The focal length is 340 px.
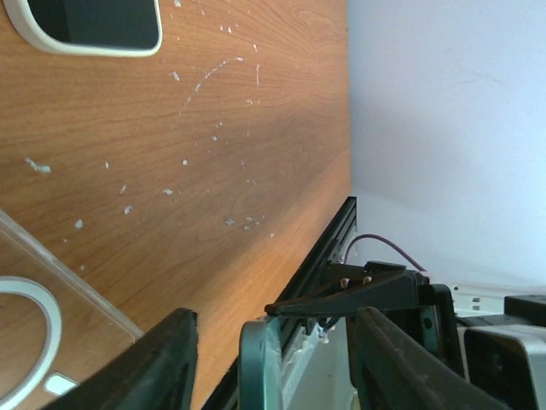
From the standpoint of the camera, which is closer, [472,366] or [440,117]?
[472,366]

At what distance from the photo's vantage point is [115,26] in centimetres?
15.7

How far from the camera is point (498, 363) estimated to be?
142 mm

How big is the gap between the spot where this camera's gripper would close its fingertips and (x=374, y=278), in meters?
0.11

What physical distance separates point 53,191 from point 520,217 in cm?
80.9

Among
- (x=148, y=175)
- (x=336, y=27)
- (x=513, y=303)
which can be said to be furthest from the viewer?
(x=336, y=27)

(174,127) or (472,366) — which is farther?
(174,127)

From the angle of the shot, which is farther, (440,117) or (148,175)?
(440,117)

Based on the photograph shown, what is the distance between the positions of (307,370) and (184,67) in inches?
17.86

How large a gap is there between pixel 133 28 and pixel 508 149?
2.356 feet

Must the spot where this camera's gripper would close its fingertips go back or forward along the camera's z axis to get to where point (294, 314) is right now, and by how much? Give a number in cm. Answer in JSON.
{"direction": "forward", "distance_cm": 7.2}

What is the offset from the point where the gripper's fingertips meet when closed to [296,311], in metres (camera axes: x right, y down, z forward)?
(0.012, 0.018, 0.072)

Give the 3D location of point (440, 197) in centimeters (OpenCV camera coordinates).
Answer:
(37.2, -1.8, 72.4)

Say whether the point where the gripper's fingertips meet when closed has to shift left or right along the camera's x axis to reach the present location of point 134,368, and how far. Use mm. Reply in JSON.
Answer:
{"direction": "left", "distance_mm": 26}

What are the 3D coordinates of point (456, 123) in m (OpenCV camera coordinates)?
(0.374, -0.166, 0.664)

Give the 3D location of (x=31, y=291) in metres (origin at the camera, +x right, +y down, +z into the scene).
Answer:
(-0.100, 0.036, 0.138)

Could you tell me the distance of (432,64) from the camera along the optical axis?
0.65 m

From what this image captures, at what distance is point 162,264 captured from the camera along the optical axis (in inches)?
8.32

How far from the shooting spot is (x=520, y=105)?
2.014 ft

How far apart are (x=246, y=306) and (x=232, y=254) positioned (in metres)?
0.06

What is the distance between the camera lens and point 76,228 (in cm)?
15.6

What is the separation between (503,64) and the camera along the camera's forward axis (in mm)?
604

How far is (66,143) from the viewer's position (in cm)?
15.0

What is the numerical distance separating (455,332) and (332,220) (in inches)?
18.10

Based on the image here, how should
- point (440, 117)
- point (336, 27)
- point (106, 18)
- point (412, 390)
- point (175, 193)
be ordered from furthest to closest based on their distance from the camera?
point (440, 117) > point (336, 27) > point (175, 193) > point (106, 18) > point (412, 390)

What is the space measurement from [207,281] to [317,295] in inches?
3.84

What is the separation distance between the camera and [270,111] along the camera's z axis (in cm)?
34.9
